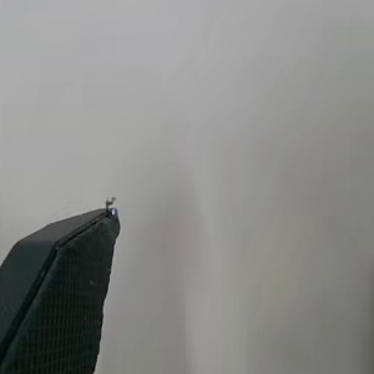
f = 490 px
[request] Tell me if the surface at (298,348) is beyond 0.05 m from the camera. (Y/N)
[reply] Y
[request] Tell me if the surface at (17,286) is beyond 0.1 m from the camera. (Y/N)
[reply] N
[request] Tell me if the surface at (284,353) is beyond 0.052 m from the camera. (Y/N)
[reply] Y
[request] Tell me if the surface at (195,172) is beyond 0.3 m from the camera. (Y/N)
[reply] N
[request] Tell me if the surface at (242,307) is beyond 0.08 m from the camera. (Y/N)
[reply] Y
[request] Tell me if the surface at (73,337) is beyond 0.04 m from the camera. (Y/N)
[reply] Y
